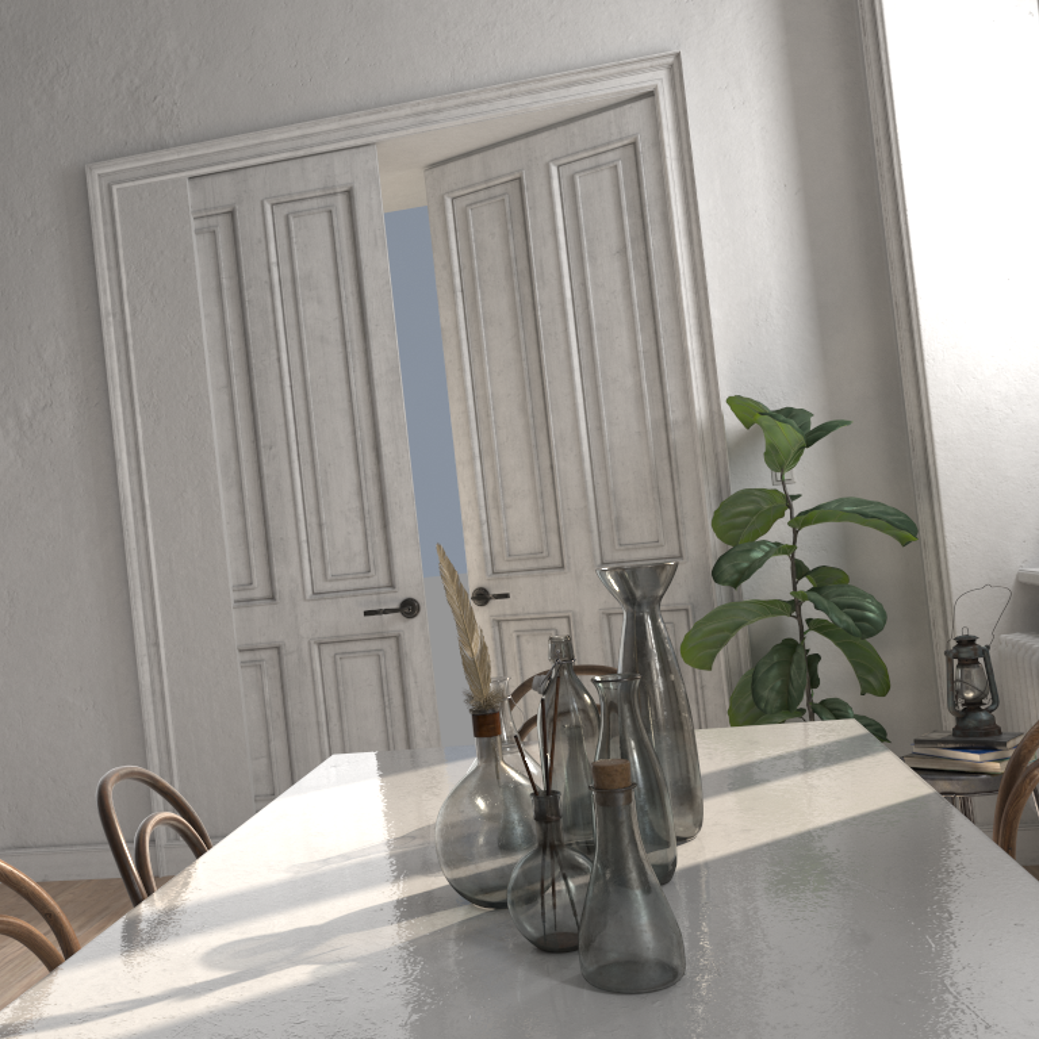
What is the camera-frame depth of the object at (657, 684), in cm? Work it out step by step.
Edges: (648, 562), (678, 841)
Real size across the view ~ 39.5 cm
Size in pixels = sqrt((678 - 648)**2 + (841 - 562)**2) = 281 px
Focal length ~ 1200 px
Depth = focal length * real size / size in pixels = 1200 * 39.5 / 281 = 168.7 cm
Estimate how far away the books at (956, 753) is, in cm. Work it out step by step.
Edges: (913, 752), (1011, 755)
Real size across the view ~ 24.9 cm
Size in pixels = sqrt((1011 - 913)**2 + (755 - 752)**2) = 98 px
Depth = focal length * real size / size in pixels = 1200 * 24.9 / 98 = 304.9 cm
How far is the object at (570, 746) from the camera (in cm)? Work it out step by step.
Edges: (565, 635), (585, 855)
Real size across the view ~ 29.9 cm
Size in pixels = sqrt((585 - 565)**2 + (855 - 635)**2) = 221 px
Depth = focal length * real size / size in pixels = 1200 * 29.9 / 221 = 162.4 cm
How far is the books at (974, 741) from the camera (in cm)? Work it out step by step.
Edges: (913, 741), (1018, 741)
Real size across the view ~ 26.7 cm
Size in pixels = 1018 - 913 = 105 px
Depth = focal length * real size / size in pixels = 1200 * 26.7 / 105 = 305.1 cm
